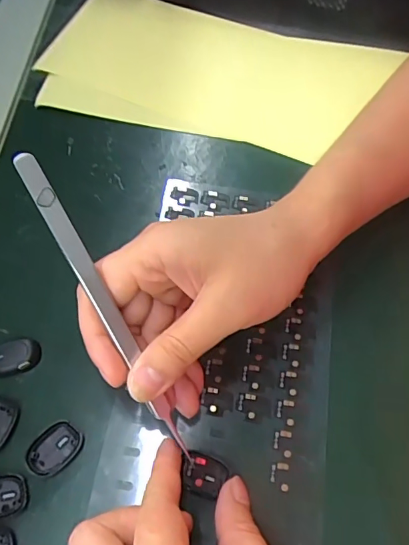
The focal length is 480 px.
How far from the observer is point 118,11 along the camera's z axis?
42.3cm

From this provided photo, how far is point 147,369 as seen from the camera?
0.697ft

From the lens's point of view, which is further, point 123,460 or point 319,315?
point 319,315

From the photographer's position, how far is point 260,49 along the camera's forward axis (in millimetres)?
397

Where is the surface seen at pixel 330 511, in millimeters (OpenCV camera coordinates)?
(60, 114, 226)

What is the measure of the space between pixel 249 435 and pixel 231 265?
95 millimetres

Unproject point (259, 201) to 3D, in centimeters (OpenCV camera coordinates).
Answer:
(3.6, -4.6, 31.5)

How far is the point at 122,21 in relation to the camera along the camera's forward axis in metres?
0.43

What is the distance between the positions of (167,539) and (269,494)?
0.241ft

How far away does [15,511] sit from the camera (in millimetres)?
224

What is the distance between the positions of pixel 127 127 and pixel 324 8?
18.6 centimetres

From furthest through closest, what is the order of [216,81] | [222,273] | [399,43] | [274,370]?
[216,81], [399,43], [274,370], [222,273]

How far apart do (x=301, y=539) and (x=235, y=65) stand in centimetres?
36.0

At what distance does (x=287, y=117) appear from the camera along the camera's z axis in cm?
45.9

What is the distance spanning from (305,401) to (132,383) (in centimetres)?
9.6

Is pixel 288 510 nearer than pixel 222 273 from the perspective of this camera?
No

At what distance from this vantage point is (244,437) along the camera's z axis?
0.24 meters

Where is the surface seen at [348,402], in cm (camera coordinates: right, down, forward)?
(7.6, 6.9, 25.4)

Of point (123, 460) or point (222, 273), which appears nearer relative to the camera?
point (222, 273)

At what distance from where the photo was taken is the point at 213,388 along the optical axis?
0.26 m

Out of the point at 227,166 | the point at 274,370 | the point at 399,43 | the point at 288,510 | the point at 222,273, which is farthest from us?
the point at 399,43

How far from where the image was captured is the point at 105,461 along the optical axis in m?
0.24

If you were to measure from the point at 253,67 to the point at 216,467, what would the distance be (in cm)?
32.5
